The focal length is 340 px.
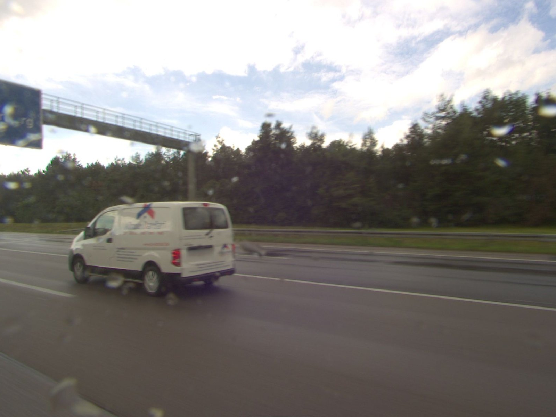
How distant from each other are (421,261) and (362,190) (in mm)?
18502

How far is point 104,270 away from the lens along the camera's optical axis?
7.39 meters

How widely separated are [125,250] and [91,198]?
5235cm

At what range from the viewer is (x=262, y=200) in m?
34.0

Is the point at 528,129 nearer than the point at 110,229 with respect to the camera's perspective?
No

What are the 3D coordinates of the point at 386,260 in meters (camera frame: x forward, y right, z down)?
(12.02, 3.85, 1.79)

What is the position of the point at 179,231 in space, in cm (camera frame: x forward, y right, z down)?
(625, -181, 41)

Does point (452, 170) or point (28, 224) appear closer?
point (452, 170)

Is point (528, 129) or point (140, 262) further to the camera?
point (528, 129)

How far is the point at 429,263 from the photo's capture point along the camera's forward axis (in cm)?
1136

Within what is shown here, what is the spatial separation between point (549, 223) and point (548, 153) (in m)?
10.3

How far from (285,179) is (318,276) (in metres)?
25.3

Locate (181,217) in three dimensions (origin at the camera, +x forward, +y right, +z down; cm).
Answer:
(632, -178, 16)

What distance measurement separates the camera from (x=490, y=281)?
806 centimetres

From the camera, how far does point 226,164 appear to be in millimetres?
44203

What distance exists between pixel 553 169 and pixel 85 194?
194 ft

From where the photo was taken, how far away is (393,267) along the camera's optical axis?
413 inches

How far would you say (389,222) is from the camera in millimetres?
31088

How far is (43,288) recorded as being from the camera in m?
7.43

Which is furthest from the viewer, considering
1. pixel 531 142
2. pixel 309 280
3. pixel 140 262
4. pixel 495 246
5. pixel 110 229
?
pixel 531 142

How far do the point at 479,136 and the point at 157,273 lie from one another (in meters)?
32.4

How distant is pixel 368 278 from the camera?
8716 millimetres

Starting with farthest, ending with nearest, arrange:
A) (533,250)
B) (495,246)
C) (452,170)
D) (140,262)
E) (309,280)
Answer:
(452,170), (495,246), (533,250), (309,280), (140,262)
